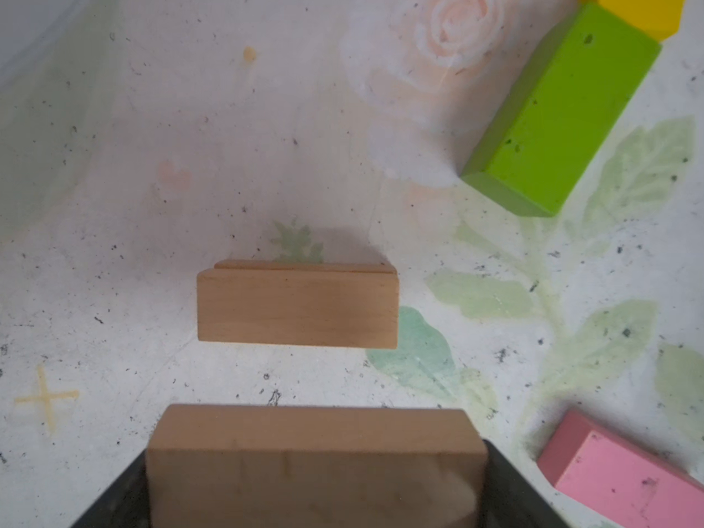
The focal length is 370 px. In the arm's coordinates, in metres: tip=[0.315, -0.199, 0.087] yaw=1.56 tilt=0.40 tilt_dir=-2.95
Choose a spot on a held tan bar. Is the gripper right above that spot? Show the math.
Held tan bar: pixel (316, 475)
Going straight down, the gripper lands at: (315, 470)
Error right in the picture ≈ 0.001 m
Error up in the picture ≈ 0.007 m
Picture right, in the arm's axes = (cos(yaw), sin(yaw)) = (cos(1.56), sin(1.56)) = (0.011, 1.000)
Picture up, in the arm's axes = (-sin(yaw), cos(yaw)) = (-1.000, 0.011)
Move = error right × picture right + error up × picture up = 0.001 × (0.011, 1.000) + 0.007 × (-1.000, 0.011) = (-0.007, 0.001) m
New position = tip + move = (0.315, -0.199) + (-0.007, 0.001) = (0.308, -0.198) m
Distance to move = √((-0.007)² + 0.001²) = 0.007 m
Lined up (within 0.02 m)? 0.007 < 0.02, so yes
